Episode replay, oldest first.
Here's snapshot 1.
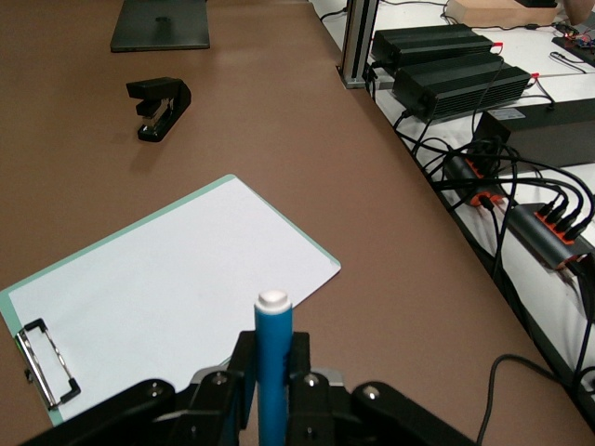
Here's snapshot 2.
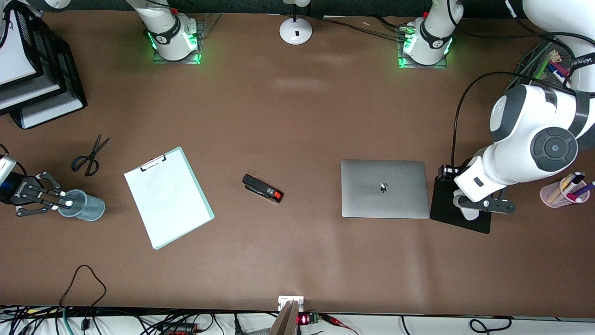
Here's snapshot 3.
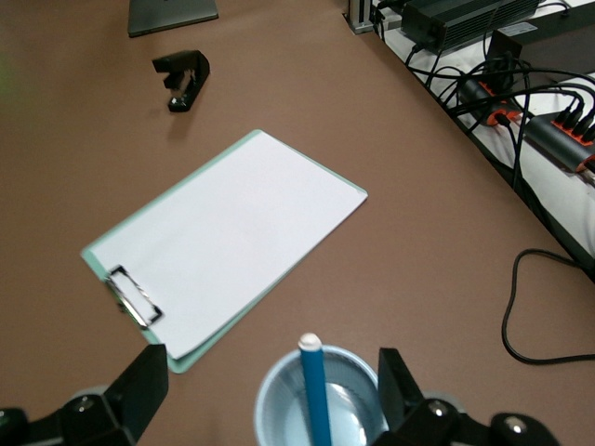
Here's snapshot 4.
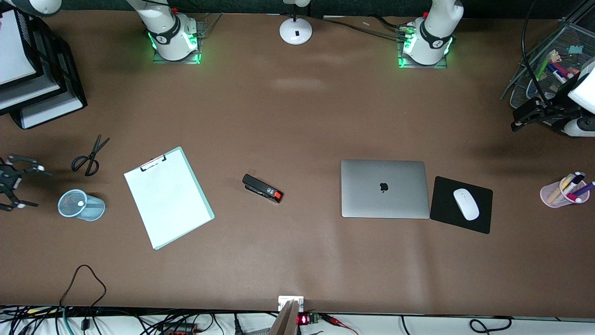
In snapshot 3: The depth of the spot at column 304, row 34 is 756 mm.
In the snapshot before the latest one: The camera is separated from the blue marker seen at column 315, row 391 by 242 mm.
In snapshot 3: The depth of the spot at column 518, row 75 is 510 mm.
